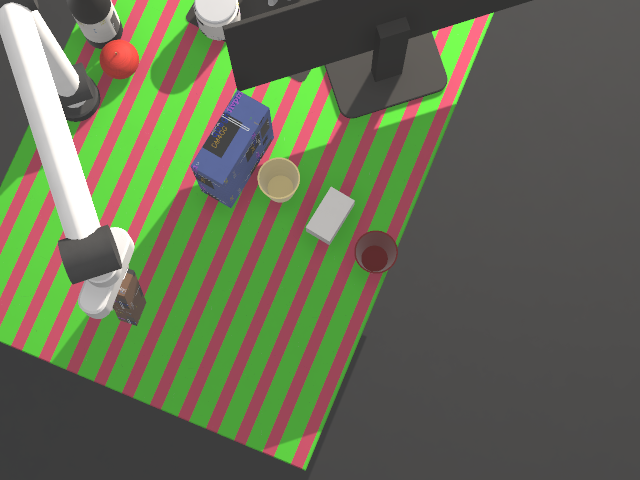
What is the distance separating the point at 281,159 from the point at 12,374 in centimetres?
115.8

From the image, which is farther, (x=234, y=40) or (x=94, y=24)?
(x=94, y=24)

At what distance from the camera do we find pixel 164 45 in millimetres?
2666

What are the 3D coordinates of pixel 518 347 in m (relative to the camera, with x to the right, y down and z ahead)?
(0.488, 0.264, 3.342)

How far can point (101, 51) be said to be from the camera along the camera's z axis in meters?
2.610

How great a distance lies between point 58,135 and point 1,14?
204mm

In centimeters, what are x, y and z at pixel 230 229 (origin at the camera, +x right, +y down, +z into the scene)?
(-17.1, -2.0, 260.5)

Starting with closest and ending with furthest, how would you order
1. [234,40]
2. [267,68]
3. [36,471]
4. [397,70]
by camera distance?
[234,40] → [267,68] → [397,70] → [36,471]

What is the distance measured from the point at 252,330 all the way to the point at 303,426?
0.670 ft

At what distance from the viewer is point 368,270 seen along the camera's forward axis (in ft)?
8.228

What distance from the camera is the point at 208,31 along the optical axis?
2617mm

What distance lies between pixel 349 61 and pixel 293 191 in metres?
0.306

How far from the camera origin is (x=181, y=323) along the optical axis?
2575mm

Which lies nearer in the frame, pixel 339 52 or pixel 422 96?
pixel 339 52

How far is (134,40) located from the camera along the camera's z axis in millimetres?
2668

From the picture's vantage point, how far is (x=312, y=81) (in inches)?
104.44

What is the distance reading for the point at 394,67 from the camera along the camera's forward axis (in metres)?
2.581
